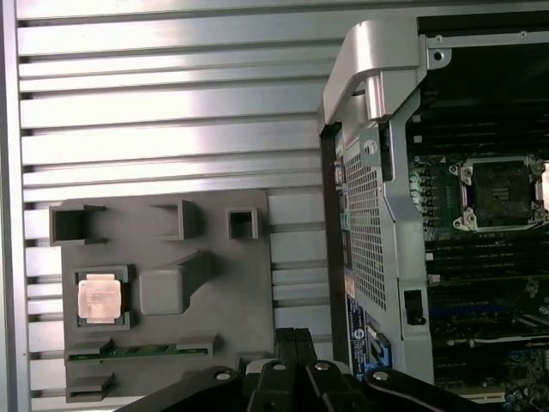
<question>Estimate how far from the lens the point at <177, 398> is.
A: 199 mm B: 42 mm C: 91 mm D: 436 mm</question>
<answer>C: 91 mm</answer>
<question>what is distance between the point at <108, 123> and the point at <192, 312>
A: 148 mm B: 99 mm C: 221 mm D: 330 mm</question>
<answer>C: 221 mm</answer>
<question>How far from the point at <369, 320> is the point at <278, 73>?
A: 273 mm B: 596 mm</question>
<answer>A: 273 mm</answer>
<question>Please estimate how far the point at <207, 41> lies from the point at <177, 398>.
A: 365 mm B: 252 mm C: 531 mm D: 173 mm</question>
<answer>A: 365 mm</answer>
